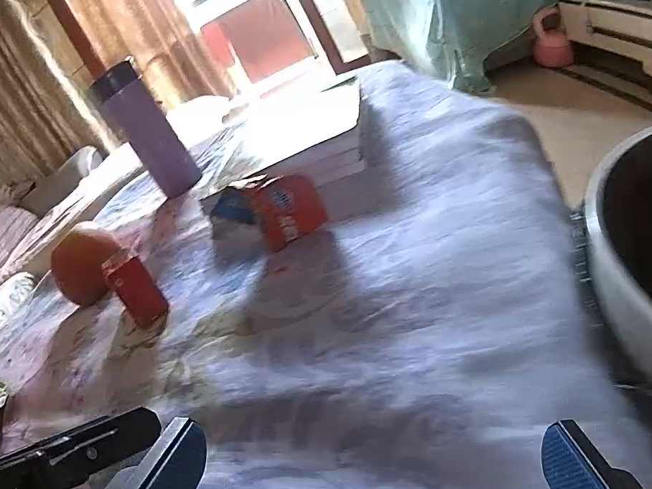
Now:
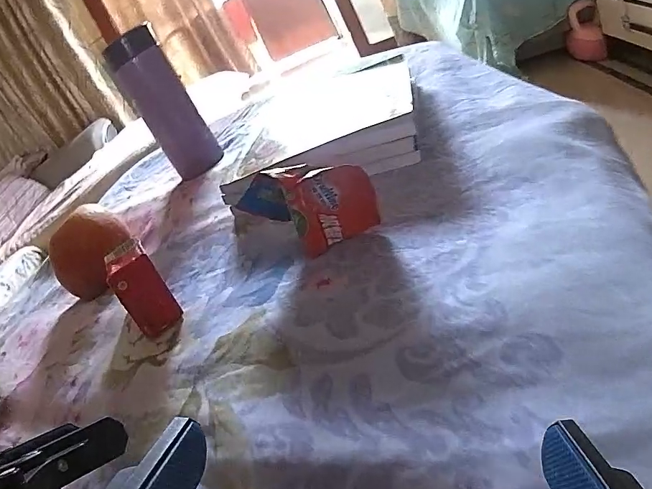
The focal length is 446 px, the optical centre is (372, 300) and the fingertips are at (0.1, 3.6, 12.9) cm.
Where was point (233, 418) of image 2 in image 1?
[209, 375]
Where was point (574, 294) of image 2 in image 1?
[467, 256]
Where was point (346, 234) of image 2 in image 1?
[301, 232]
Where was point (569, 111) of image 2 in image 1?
[491, 115]
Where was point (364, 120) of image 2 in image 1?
[318, 137]
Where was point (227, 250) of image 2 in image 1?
[206, 254]
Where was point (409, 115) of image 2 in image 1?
[355, 130]
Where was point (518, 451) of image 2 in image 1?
[417, 372]
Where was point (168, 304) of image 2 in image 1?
[158, 299]
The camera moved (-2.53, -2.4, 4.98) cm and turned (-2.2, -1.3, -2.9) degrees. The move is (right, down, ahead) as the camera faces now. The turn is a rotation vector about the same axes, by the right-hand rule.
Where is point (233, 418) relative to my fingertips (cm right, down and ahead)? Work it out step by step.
Same point in image 1: (209, 375)
Lens distortion: small
Without the rotation = (209, 375) rotated by (2.2, 1.3, 2.9) degrees = (218, 349)
Parallax in y = 349 - 418 = -69 px
Pixels from centre = 349 - 300 = 49 px
Depth = (focal length × move down - pixels from centre × move ahead) / parallax = (446 × (-2.4) - 49 × 4.98) / (-69) = (-1070.4 - 244.02) / (-69) = -1314.42 / (-69) = 19.0 cm
Right of the camera ≈ -6.3 cm
Down from the camera ≈ 5.3 cm
Offset = (right, down, depth) - fingertips = (-6.3, 5.3, 19.0) - (0.1, 3.6, 12.9) = (-6.4, 1.7, 6.1) cm
Between the fingers? no
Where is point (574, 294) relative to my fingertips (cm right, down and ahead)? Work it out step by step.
Same point in image 1: (467, 256)
Lens distortion: too large to triangulate
Estimated depth ≈ 16.0 cm
Right of the camera ≈ 7.8 cm
Down from the camera ≈ -0.3 cm
Offset = (right, down, depth) - fingertips = (7.8, -0.3, 16.0) - (0.1, 3.6, 12.9) = (7.7, -3.9, 3.1) cm
Between the fingers? no
